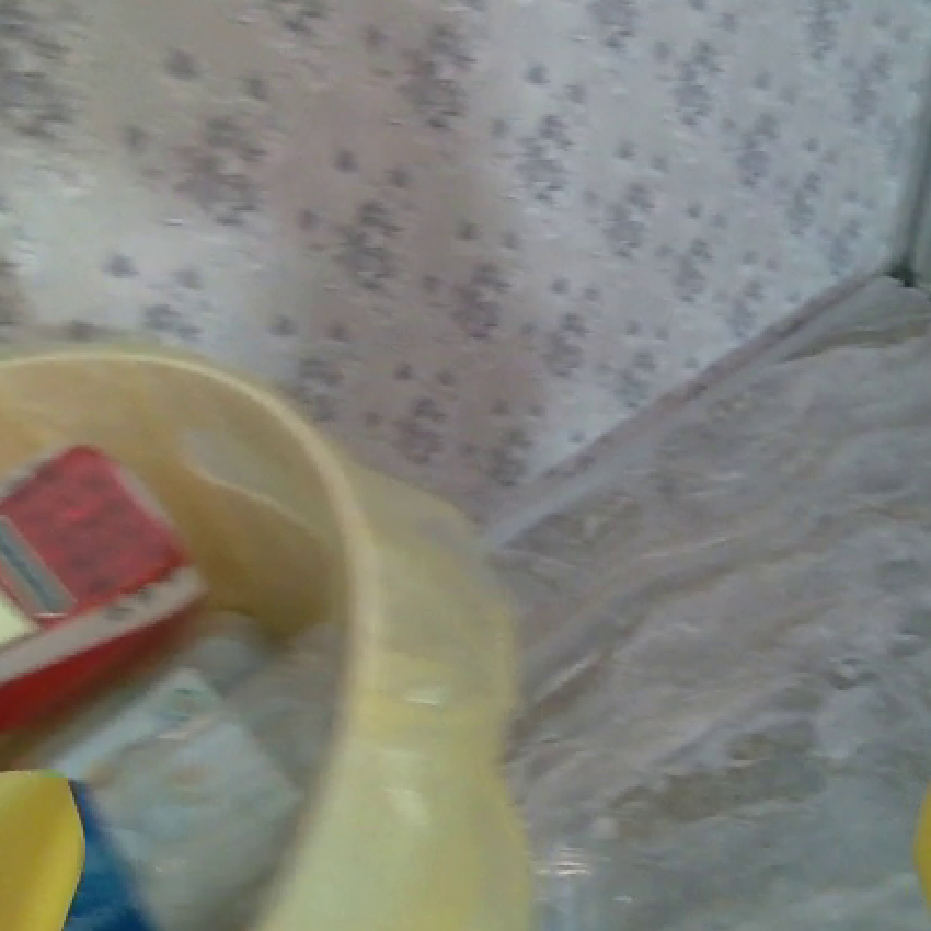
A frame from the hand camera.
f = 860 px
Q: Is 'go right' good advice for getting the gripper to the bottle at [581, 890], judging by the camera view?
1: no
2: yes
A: 2
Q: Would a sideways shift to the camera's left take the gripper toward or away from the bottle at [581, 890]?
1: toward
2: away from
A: 2
